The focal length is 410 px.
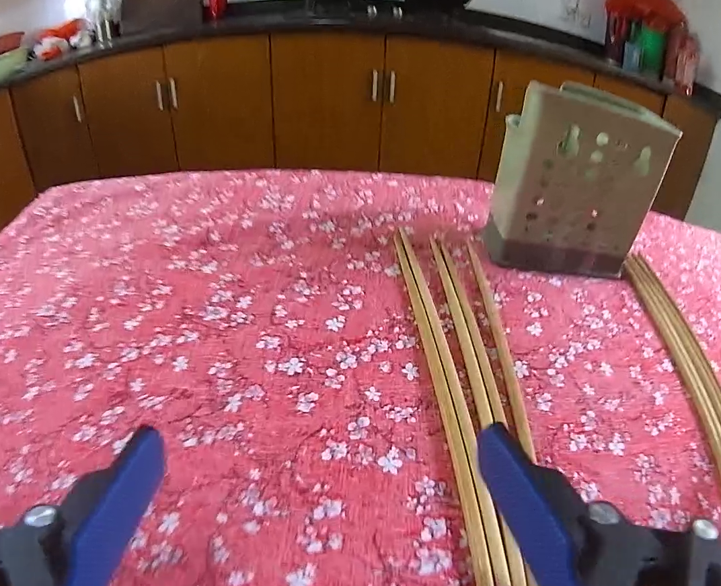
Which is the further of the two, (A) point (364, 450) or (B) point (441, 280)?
(B) point (441, 280)

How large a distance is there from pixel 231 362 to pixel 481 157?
4.804 ft

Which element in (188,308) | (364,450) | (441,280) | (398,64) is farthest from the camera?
(398,64)

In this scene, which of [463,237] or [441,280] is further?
[463,237]

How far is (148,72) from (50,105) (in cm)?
48.9

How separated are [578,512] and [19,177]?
202.4 cm

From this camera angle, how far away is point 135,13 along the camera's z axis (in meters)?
1.400

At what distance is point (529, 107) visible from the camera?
0.239m

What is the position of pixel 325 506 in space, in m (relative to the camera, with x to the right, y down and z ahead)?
(-0.014, 0.091, 0.160)

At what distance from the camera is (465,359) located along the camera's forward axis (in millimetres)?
229

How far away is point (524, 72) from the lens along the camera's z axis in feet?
4.082

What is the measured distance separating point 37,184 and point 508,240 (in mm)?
1978

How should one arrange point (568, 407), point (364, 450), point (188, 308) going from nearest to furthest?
point (364, 450) → point (568, 407) → point (188, 308)

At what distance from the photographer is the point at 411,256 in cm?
30.3

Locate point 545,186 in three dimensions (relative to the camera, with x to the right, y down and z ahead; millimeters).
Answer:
(134, -77, 269)

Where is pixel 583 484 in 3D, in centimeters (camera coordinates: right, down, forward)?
(11.6, 9.4, 17.1)

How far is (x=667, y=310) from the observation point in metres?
0.284

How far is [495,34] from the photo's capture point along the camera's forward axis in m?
1.183

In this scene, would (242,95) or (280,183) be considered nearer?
(280,183)

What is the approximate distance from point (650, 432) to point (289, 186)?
363mm

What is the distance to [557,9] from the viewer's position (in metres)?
1.503

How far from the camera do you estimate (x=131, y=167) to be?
1.425m

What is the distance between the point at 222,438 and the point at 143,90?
1.510 metres
